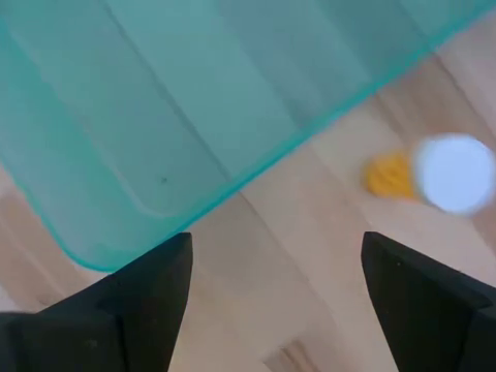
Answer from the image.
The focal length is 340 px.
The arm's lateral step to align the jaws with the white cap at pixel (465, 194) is 6 centimeters to the right.
